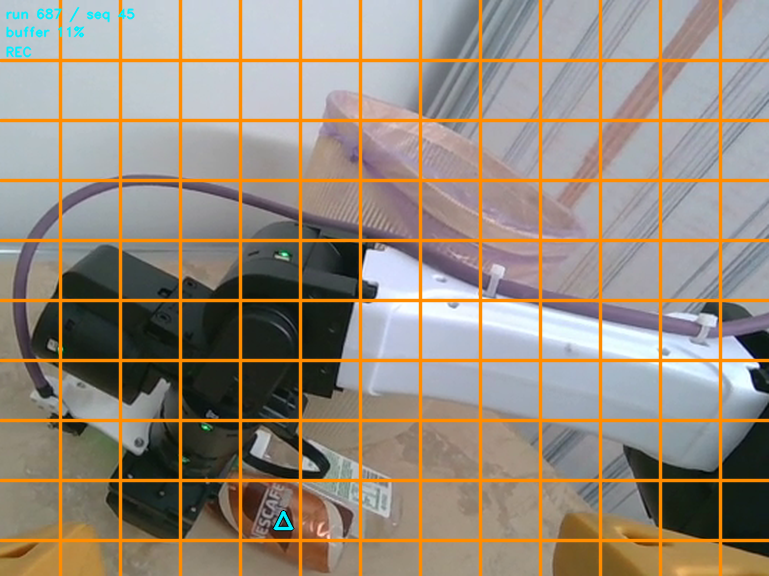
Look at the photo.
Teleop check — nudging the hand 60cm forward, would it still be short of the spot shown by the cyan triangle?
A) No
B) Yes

A)

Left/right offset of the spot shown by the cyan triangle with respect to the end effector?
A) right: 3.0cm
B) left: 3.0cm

B)

